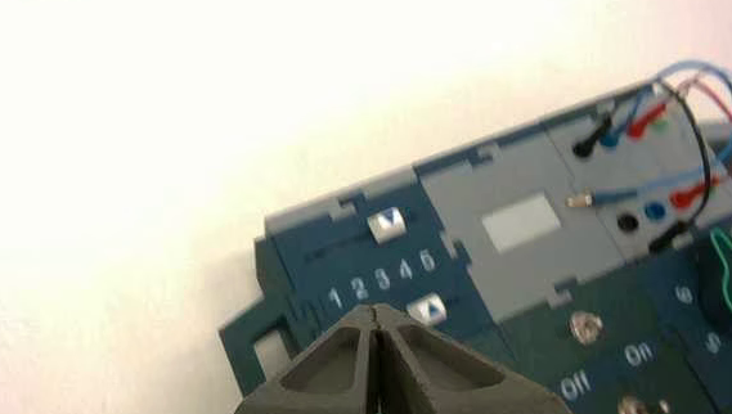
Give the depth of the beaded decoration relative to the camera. I'd need a view that shows the beaded decoration, and this one doesn't.
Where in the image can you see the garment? I can't find the garment in this picture.
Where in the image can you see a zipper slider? I don't see a zipper slider.
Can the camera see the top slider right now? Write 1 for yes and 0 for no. 1
